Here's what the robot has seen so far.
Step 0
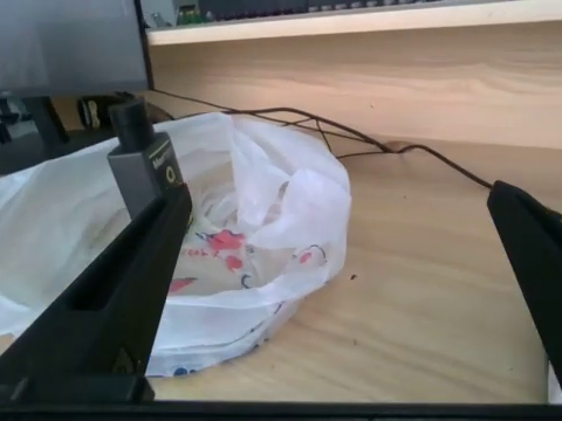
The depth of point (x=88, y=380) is 65 mm.
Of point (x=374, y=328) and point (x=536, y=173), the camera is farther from point (x=536, y=173).
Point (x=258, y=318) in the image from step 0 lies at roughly 250 mm from the camera.
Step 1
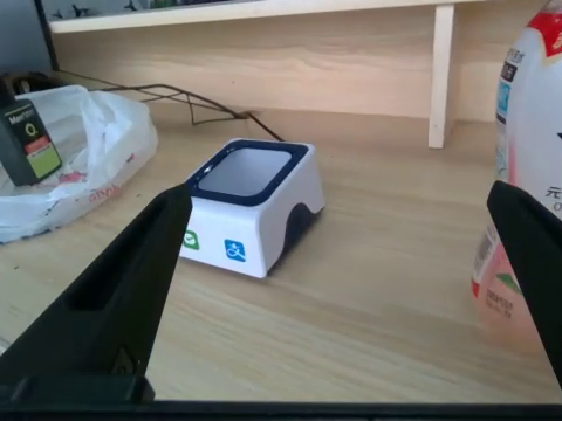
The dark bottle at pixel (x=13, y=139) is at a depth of 520 mm.
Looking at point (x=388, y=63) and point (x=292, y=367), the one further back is point (x=388, y=63).
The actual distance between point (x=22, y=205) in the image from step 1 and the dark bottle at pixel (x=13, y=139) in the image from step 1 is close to 163 mm.
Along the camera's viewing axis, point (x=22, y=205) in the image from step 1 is 409 mm out.
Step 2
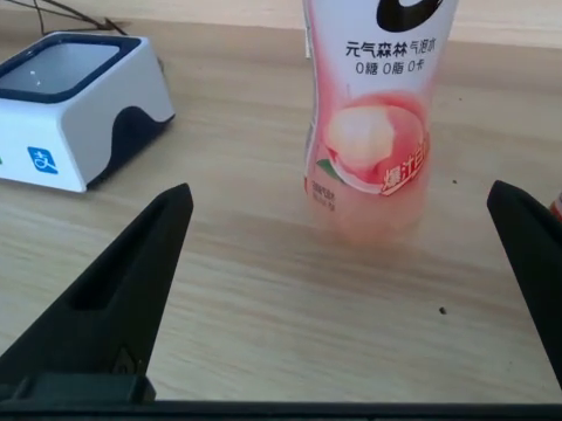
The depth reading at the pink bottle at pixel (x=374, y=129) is 153 mm.
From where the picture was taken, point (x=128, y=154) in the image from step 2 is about 287 mm away.
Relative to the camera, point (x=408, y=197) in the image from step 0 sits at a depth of 407 mm.
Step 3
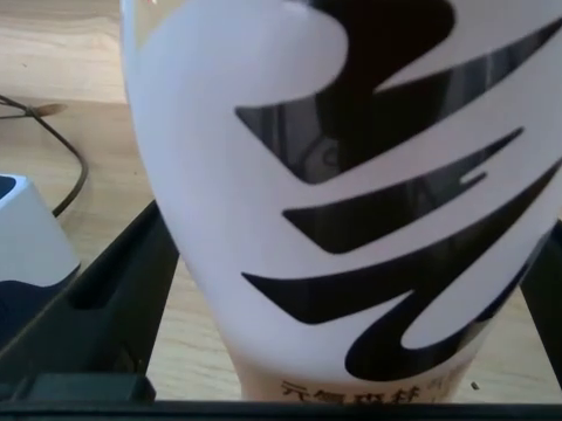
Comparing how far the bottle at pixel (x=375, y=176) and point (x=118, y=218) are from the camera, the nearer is the bottle at pixel (x=375, y=176).
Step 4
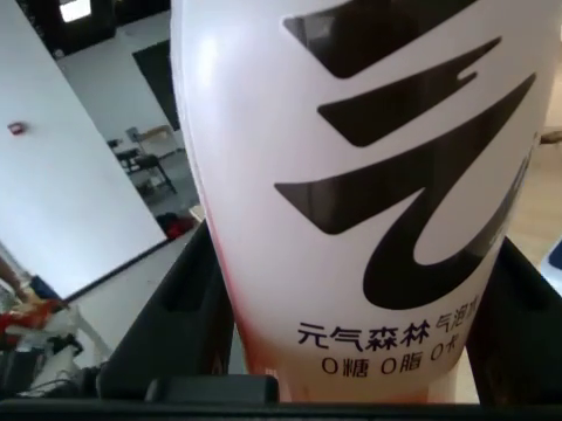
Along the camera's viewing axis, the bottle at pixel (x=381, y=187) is 56 mm out.
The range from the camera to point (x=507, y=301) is 80 mm.
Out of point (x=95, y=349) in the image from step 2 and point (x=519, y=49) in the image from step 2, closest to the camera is point (x=95, y=349) in the image from step 2.
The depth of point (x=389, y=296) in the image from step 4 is 67 mm.
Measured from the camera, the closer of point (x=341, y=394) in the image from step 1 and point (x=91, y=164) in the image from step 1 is point (x=341, y=394) in the image from step 1.
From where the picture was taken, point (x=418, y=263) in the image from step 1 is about 288 mm away.
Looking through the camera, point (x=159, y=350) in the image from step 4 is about 75 mm away.
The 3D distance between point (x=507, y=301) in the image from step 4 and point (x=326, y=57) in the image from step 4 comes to 67 mm.
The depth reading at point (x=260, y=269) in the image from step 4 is 69 mm.
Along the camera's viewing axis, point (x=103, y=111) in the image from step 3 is 500 mm out.
